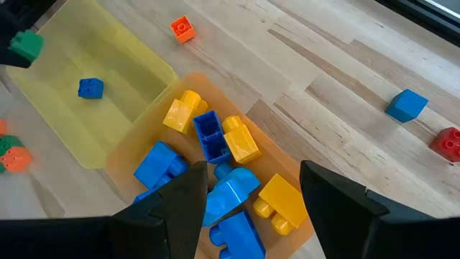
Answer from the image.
### In the camera image, which way should you move to go from the red block @ <444, 144> toward the tiny blue block @ <91, 85>, left or right?
Left.

### Counting everything to the gripper's right as seen by the camera, is the tiny blue block @ <91, 85> one of the things counted?
No.

### Which way should a wrist camera swing, left or right, to re-center its view from the red block @ <444, 144> to the glossy blue plastic block @ <238, 183>?
Left.

### In normalised coordinates running from -1 at the right edge to +1 at the left edge, is the tiny blue brick @ <406, 106>'s horizontal coordinate negative or positive?
Negative.

### Scanning the picture right to left like Arabic text, which would you reach first, the glossy blue plastic block @ <238, 183> or the tiny blue brick @ <406, 106>?
The tiny blue brick.

